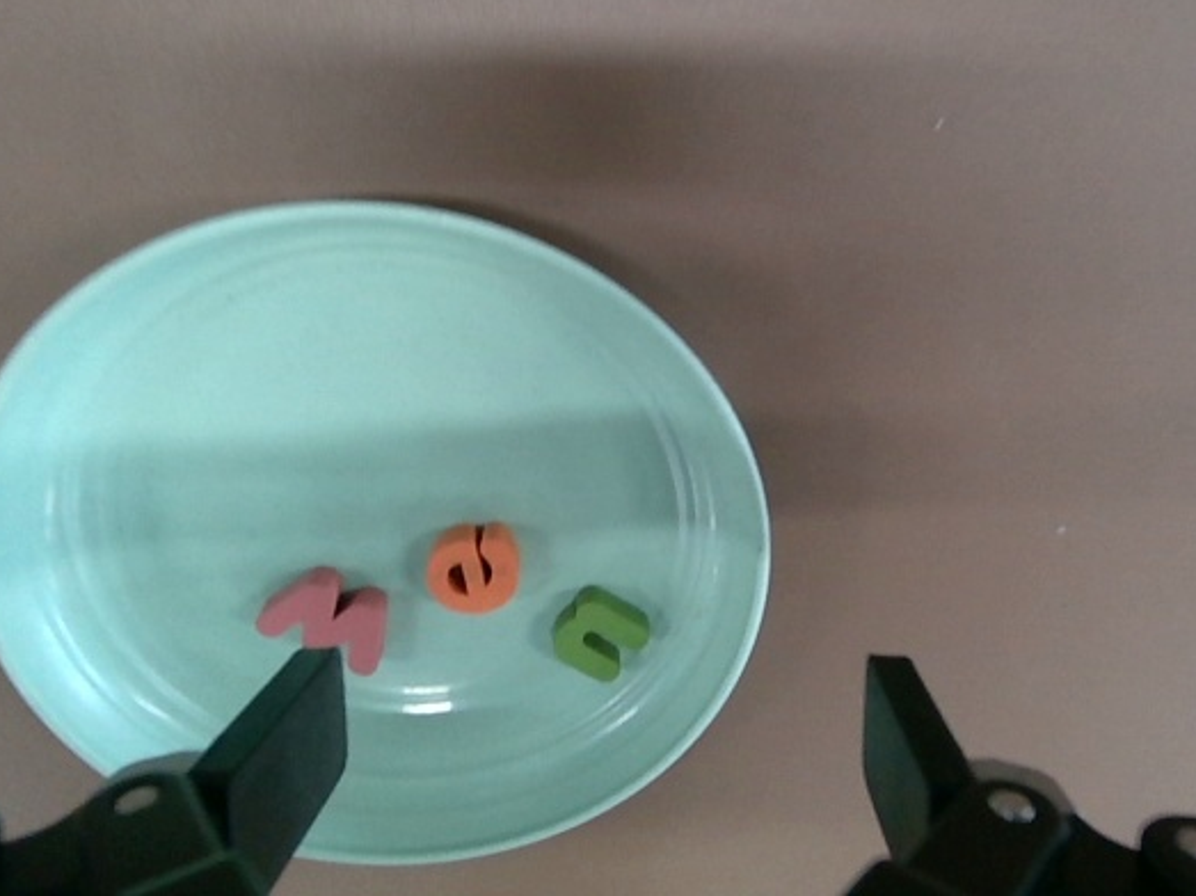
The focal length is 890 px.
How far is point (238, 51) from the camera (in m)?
0.203
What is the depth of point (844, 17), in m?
0.211
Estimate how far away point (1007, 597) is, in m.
0.277
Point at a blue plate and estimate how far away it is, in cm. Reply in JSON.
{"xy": [296, 387], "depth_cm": 22.9}
